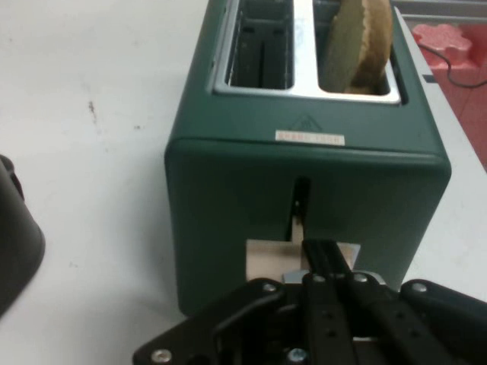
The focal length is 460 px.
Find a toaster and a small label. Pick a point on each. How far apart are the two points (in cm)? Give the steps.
Toaster: pixel (227, 213), depth ≈ 21.3 cm
Small label: pixel (308, 137), depth ≈ 19.7 cm
Offset in the image plane ≈ 4.9 cm
Depth offset = 21.3 − 19.7 = 1.6 cm
Distance = √(offset in the image plane² + depth offset²) = √(4.9² + 1.6²) = 5.2 cm
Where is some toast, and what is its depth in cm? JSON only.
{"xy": [364, 42], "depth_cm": 22.3}
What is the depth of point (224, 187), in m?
0.202
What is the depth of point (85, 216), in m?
0.351
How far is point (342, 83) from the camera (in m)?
0.242
